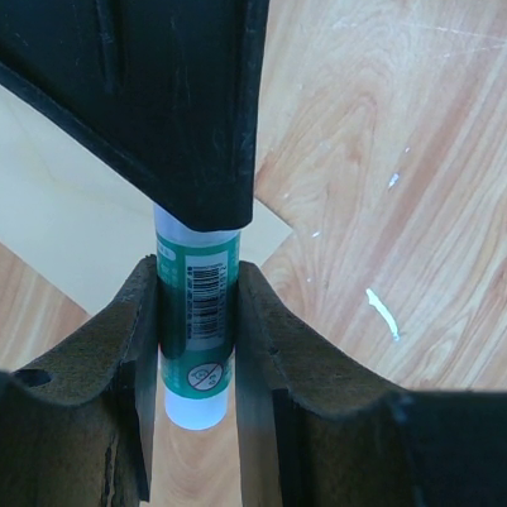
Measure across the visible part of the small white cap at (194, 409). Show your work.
Real size ≈ 1.6 cm
Opposite edges: (166, 408), (227, 411)
Size in the image = sqrt((227 - 166)^2 + (411 - 408)^2) = 61 px
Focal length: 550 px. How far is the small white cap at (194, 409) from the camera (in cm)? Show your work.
Depth = focal length * real size / size in the image = 550 * 1.6 / 61 = 14.4 cm
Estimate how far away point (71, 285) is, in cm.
30.3
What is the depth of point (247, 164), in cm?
9.5
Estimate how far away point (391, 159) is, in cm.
26.8
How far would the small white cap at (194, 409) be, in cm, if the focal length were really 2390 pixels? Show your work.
Depth = focal length * real size / size in the image = 2390 * 1.6 / 61 = 62.7 cm
